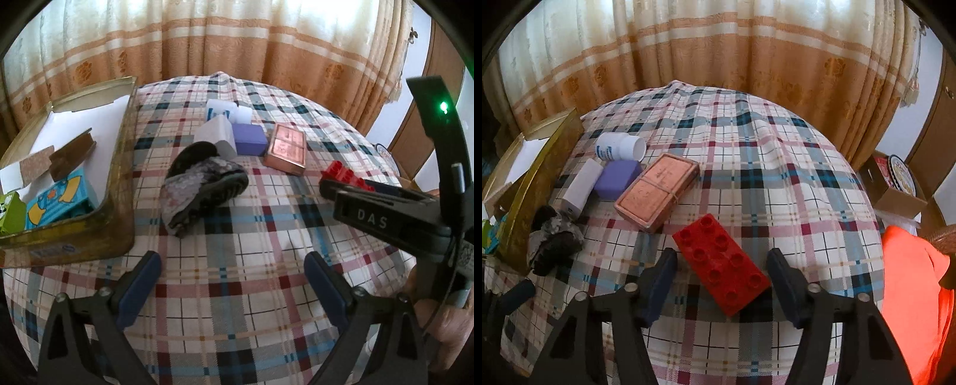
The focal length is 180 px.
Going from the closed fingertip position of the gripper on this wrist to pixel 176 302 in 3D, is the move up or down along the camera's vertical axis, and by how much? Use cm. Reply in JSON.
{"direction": "down", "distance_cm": 2.6}

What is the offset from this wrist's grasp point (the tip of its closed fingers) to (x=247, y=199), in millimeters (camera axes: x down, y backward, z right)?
(-37, -21, 14)

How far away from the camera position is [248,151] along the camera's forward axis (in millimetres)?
183

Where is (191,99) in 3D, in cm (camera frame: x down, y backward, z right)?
(-17.5, -26.7, -6.9)

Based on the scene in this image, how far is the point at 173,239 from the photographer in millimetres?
123

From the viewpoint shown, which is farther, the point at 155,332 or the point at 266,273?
the point at 266,273

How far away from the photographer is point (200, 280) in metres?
0.11

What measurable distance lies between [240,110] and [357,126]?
2.444ft

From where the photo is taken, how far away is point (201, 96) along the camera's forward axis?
0.28 meters

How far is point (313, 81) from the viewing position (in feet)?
1.75

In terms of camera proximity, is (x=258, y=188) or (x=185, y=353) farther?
(x=258, y=188)

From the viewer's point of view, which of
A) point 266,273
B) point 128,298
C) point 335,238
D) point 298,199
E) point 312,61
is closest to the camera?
point 128,298

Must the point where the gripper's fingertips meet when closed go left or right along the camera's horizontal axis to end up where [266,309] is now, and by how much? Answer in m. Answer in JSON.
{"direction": "right", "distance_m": 0.022}

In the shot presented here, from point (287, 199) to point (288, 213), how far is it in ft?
0.05

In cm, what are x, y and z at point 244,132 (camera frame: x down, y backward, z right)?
(-7.5, -18.3, 1.4)

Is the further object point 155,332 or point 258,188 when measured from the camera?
point 258,188

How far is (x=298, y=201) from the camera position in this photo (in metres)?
0.16

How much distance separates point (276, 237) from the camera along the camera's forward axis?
132 mm

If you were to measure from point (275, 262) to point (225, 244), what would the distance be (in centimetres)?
3.7

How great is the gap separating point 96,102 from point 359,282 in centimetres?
43.1

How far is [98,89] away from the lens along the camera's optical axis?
0.21 m

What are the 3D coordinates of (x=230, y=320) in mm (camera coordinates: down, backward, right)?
(70, -92, -1)

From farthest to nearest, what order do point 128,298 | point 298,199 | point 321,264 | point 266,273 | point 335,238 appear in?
1. point 298,199
2. point 335,238
3. point 266,273
4. point 321,264
5. point 128,298

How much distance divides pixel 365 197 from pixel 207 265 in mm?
109

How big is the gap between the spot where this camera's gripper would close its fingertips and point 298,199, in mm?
78

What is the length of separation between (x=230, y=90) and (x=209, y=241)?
11.41 inches

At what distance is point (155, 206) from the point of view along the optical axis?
13.9cm
